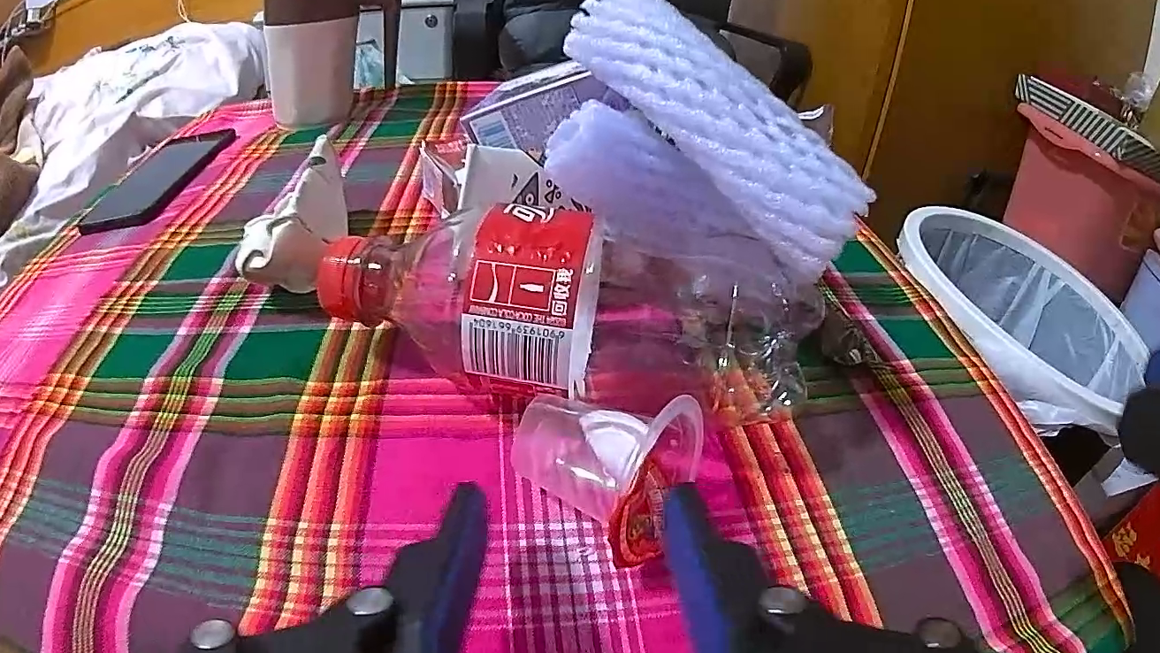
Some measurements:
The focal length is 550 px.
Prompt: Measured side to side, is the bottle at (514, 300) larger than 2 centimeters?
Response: Yep.

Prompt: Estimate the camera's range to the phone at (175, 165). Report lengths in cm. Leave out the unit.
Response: 32.1

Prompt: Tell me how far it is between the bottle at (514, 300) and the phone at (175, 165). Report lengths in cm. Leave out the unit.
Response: 37.5

